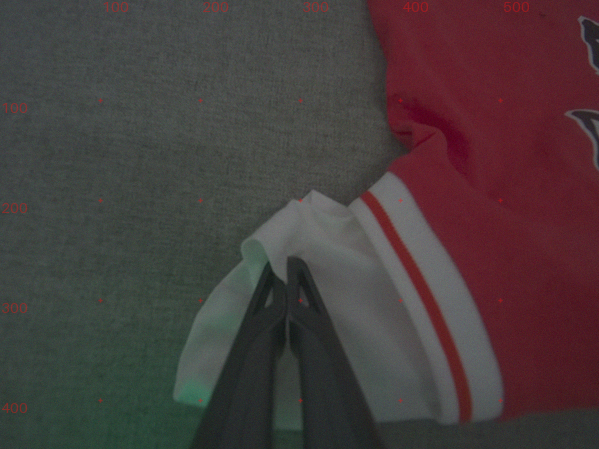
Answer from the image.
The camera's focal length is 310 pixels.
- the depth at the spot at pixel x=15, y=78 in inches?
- Roughly 3.8 inches from the viewpoint.
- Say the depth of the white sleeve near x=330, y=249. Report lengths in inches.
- 3.7 inches.
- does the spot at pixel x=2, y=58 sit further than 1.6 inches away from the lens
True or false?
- true
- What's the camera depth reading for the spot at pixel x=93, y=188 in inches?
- Estimated at 3.7 inches.
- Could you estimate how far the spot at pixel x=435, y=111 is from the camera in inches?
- It's roughly 4.2 inches from the lens.
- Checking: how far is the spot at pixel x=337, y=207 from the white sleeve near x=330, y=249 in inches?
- Close to 0.7 inches.
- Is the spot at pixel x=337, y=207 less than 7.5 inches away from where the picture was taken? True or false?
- true
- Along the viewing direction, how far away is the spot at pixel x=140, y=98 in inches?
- 4.0 inches or so.
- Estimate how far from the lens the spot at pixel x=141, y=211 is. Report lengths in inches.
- Somewhere near 3.8 inches.
